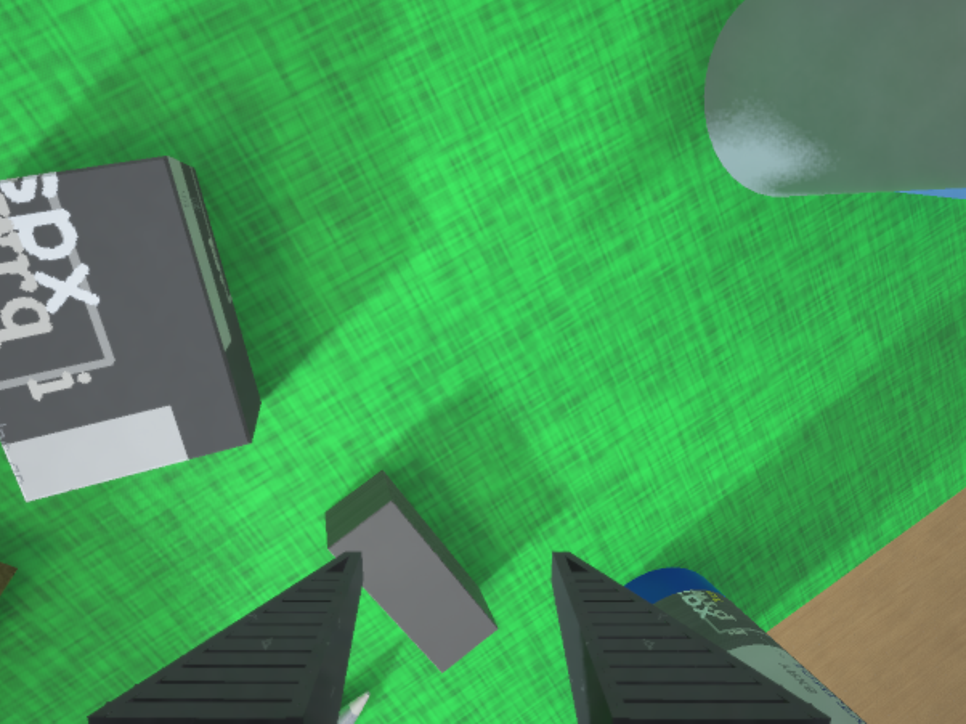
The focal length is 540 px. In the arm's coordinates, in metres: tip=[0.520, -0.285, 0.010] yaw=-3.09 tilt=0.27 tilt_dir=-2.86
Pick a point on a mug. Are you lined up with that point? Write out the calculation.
Mug: pixel (844, 77)
Going straight down, the gripper lands at: (410, 460)
Offset right in the image ≈ 0.108 m
Offset up in the image ≈ 0.119 m
Image right, in the arm's axes = (cos(yaw), sin(yaw)) = (cos(-3.09), sin(-3.09)) = (-0.999, -0.052)
Image up, in the arm's axes = (-sin(yaw), cos(yaw)) = (0.052, -0.999)
Move = offset right * image right + offset up * image up = 0.108 * (-0.999, -0.052) + 0.119 * (0.052, -0.999) = (-0.102, -0.124) m
New position = tip + move = (0.520, -0.285) + (-0.102, -0.124) = (0.418, -0.409) m
Length of the move = sqrt((-0.102)^2 + (-0.124)^2) = 0.161 m
Lined up (within 0.02 m)? 0.161 >= 0.02, so no
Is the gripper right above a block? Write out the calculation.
Block: pixel (409, 572)
Going straight down, the gripper lands at: (410, 460)
Offset right in the image ≈ -0.004 m
Offset up in the image ≈ -0.028 m
Image right, in the arm's axes = (cos(yaw), sin(yaw)) = (cos(-3.09), sin(-3.09)) = (-0.999, -0.052)
Image up, in the arm's axes = (-sin(yaw), cos(yaw)) = (0.052, -0.999)
Move = offset right * image right + offset up * image up = -0.004 * (-0.999, -0.052) + (-0.028) * (0.052, -0.999) = (0.003, 0.028) m
New position = tip + move = (0.520, -0.285) + (0.003, 0.028) = (0.523, -0.257) m
Length of the move = sqrt(0.003^2 + 0.028^2) = 0.028 m
Lined up (within 0.02 m)? 0.028 >= 0.02, so no
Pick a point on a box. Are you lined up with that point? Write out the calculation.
Box: pixel (97, 321)
Going straight down, the gripper lands at: (410, 460)
Offset right in the image ≈ -0.078 m
Offset up in the image ≈ 0.060 m
Image right, in the arm's axes = (cos(yaw), sin(yaw)) = (cos(-3.09), sin(-3.09)) = (-0.999, -0.052)
Image up, in the arm's axes = (-sin(yaw), cos(yaw)) = (0.052, -0.999)
Move = offset right * image right + offset up * image up = -0.078 * (-0.999, -0.052) + 0.060 * (0.052, -0.999) = (0.081, -0.056) m
New position = tip + move = (0.520, -0.285) + (0.081, -0.056) = (0.601, -0.341) m
Length of the move = sqrt(0.081^2 + (-0.056)^2) = 0.098 m
Lined up (within 0.02 m)? 0.098 >= 0.02, so no
